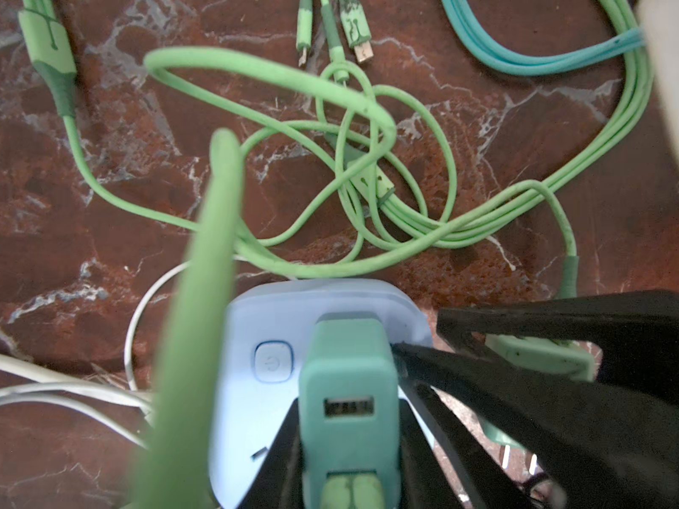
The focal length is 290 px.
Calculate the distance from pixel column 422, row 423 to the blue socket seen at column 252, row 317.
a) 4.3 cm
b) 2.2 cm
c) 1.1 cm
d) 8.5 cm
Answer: d
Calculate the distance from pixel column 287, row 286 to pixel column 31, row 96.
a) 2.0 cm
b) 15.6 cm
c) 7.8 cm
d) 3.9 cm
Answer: b
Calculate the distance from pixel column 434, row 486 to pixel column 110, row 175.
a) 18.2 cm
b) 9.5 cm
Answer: a
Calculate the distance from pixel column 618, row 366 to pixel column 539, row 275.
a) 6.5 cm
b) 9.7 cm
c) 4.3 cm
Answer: a
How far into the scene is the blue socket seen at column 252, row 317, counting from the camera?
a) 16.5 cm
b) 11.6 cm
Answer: b
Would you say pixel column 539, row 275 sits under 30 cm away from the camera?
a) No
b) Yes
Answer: b
